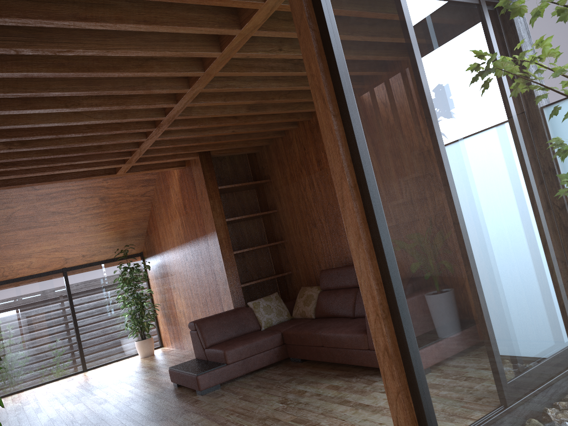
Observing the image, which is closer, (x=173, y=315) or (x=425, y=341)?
(x=425, y=341)

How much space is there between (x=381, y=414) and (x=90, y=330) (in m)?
5.80

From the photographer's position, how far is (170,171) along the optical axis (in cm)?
634

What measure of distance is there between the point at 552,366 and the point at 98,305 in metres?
7.05

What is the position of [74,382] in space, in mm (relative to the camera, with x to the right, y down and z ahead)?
(-2888, 2207, 6516)

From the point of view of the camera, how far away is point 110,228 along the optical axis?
7144 mm

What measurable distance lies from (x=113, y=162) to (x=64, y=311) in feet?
10.9

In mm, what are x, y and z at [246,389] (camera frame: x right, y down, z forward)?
(-376, 1434, 4070)

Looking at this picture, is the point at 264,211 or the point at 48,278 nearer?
the point at 264,211

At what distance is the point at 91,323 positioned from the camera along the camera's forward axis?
24.3ft

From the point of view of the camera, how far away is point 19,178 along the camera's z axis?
4928 millimetres

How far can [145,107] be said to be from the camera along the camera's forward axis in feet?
11.8

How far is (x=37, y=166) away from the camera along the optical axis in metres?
4.43

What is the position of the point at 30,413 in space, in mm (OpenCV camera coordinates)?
(-2753, 2083, 5182)

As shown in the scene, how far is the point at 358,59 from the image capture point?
215 cm

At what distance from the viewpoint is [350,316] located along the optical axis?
4.43 meters

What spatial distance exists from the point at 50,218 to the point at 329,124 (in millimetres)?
5359

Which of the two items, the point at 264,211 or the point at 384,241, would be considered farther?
the point at 264,211

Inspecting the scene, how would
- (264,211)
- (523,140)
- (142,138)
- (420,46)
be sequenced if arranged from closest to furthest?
(523,140) < (420,46) < (142,138) < (264,211)

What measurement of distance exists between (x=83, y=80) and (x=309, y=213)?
9.40ft

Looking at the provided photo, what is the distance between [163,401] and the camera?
170 inches

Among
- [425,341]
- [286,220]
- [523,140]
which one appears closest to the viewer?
[523,140]

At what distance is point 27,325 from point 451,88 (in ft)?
23.1
